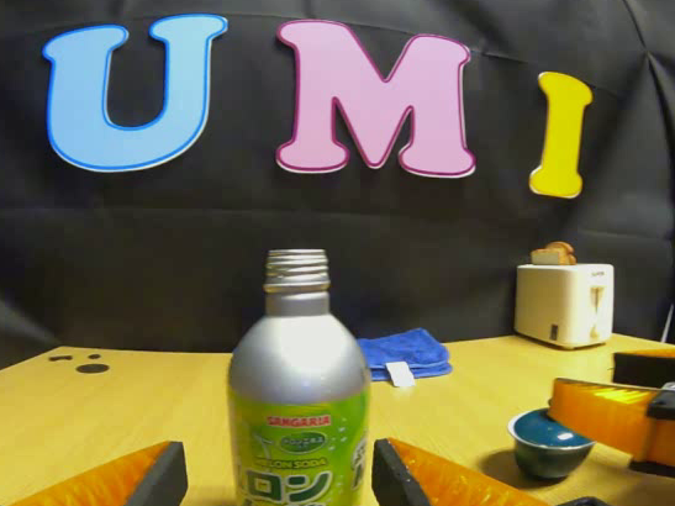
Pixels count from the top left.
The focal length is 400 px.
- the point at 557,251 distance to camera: 679 mm
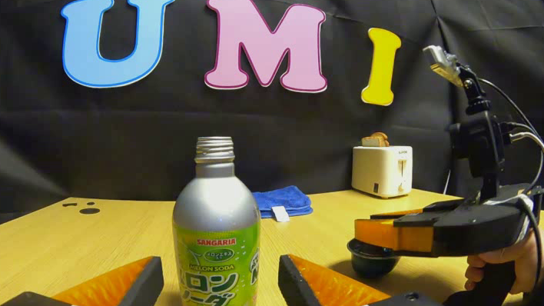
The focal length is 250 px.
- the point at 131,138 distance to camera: 533 mm
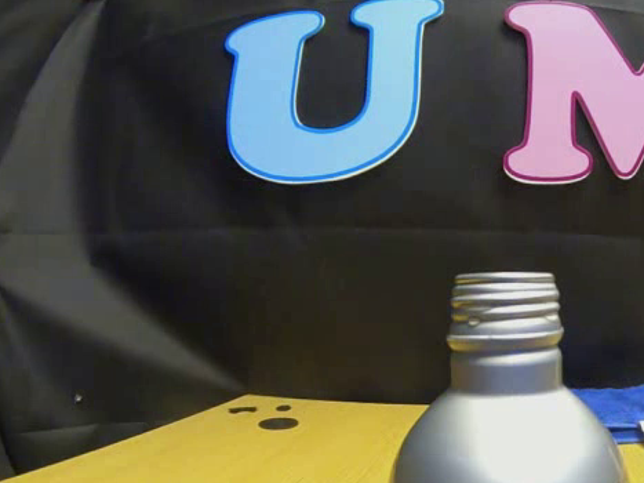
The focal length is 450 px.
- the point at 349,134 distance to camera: 551 mm
